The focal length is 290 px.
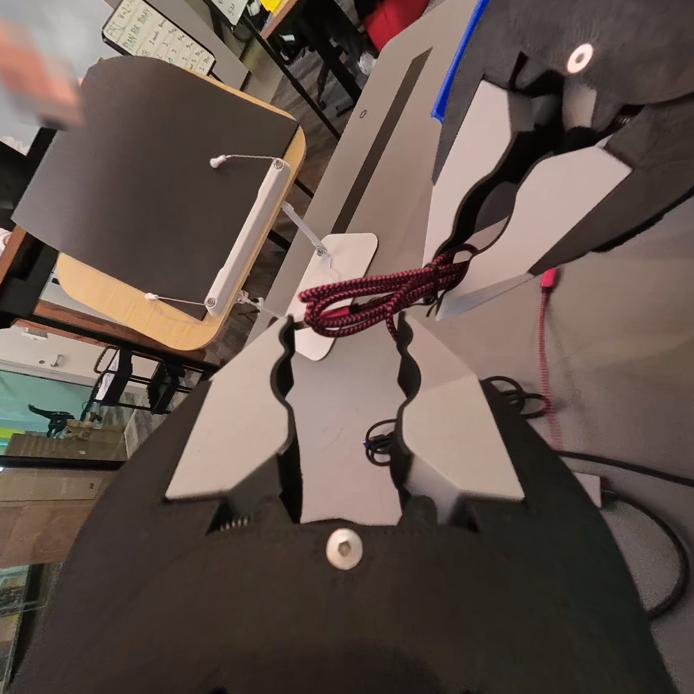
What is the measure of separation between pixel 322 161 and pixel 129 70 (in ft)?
7.56

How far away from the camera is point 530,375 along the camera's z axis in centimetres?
25.7

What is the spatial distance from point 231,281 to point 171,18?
6885mm

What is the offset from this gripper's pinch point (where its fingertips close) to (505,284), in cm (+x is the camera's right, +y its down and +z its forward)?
(6.9, -1.2, -2.4)

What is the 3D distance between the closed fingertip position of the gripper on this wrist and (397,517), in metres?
0.24

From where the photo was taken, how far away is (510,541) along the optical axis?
5.3 cm

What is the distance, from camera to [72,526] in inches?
97.07

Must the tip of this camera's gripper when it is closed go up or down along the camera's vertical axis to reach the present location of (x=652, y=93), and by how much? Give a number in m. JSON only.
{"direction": "up", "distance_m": 0.050}

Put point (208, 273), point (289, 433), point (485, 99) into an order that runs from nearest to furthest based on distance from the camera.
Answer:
1. point (289, 433)
2. point (485, 99)
3. point (208, 273)

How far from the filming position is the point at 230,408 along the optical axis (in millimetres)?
82

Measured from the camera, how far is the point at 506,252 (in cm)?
12.1

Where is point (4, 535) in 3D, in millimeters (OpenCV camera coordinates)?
(-2598, 1431, 2206)

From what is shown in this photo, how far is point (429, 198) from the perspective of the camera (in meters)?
0.41

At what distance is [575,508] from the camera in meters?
0.06

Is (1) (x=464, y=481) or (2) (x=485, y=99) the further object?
(2) (x=485, y=99)

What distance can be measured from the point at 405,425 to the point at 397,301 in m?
0.07

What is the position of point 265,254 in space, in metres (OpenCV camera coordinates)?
(-0.720, -0.812, 2.560)

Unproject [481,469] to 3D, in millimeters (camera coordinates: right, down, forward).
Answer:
(30, 28, 66)

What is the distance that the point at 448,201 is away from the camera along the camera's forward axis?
0.447 ft

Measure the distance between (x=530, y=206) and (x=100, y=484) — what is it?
12.388 ft

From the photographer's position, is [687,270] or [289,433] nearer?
[289,433]

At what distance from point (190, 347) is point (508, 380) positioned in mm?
367

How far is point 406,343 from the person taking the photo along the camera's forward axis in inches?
4.57

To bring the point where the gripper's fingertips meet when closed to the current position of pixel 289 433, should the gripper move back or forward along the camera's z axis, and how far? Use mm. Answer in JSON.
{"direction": "back", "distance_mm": 77}

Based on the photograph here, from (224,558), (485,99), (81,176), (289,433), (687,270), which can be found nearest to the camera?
(224,558)

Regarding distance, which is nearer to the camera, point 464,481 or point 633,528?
point 464,481

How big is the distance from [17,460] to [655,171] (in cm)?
198.0
